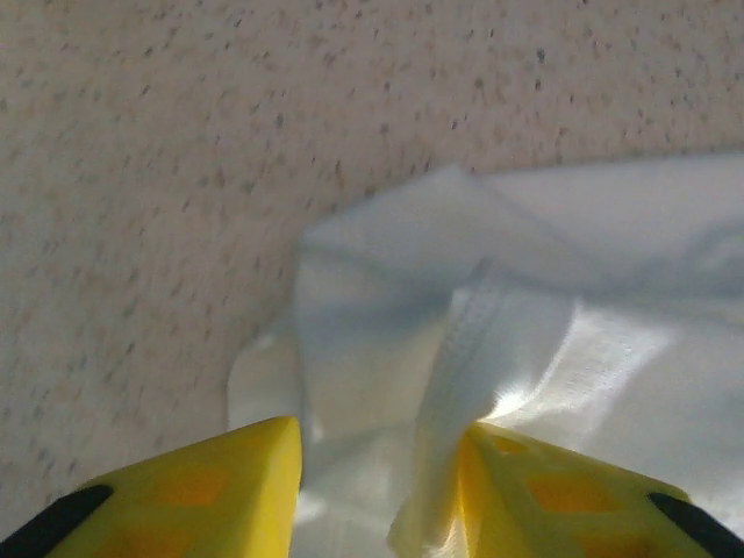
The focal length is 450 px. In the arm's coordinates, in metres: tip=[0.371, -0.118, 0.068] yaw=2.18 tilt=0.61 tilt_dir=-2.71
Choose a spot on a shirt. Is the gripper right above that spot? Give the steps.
Shirt: at (605, 360)
Spot straight below the gripper: (362, 412)
Offset right in the image ≈ 0.078 m
Offset up in the image ≈ 0.014 m
Image right, in the arm's axes = (cos(yaw), sin(yaw)) = (cos(2.18), sin(2.18)) = (-0.572, 0.820)
Image up, in the arm's axes = (-sin(yaw), cos(yaw)) = (-0.820, -0.572)
Move = offset right * image right + offset up * image up = 0.078 * (-0.572, 0.820) + 0.014 * (-0.820, -0.572) = (-0.056, 0.056) m
Goal = tip + move = (0.371, -0.118) + (-0.056, 0.056) = (0.315, -0.062) m
Length of the move = sqrt((-0.056)^2 + 0.056^2) = 0.079 m
Lined up (within 0.02 m)? 0.079 >= 0.02, so no
